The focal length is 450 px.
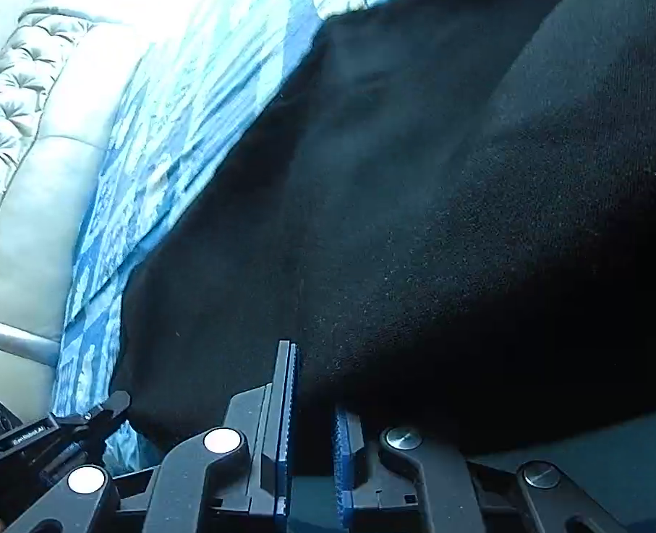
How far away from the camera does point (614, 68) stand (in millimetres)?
73

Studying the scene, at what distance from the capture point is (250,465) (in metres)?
0.082

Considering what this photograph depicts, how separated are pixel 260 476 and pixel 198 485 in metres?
0.014

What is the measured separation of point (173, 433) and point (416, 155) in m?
0.212

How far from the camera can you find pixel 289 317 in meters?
0.186

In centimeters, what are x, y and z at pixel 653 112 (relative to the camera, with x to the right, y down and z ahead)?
(6.3, -2.8, 6.4)

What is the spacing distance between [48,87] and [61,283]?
707 millimetres

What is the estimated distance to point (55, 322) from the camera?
0.937 m

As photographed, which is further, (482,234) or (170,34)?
(170,34)

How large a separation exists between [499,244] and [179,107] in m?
0.548

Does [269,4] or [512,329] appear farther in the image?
[269,4]

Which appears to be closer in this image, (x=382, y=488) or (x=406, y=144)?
(x=382, y=488)

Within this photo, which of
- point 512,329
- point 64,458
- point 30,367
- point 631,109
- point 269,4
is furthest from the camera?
point 30,367

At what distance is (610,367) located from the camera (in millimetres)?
97

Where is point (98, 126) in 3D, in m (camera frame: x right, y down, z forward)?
(-0.713, -0.431, 1.204)

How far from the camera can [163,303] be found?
0.997 ft

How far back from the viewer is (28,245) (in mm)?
974

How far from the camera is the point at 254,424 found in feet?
0.308

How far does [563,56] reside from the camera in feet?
0.285

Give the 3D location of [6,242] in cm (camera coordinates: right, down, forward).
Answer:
(-84.1, -5.2, 94.6)

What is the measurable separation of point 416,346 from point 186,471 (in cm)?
5.7

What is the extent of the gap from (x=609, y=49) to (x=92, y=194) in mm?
1283

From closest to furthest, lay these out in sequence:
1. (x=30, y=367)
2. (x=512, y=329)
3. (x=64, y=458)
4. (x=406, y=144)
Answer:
(x=512, y=329)
(x=406, y=144)
(x=64, y=458)
(x=30, y=367)
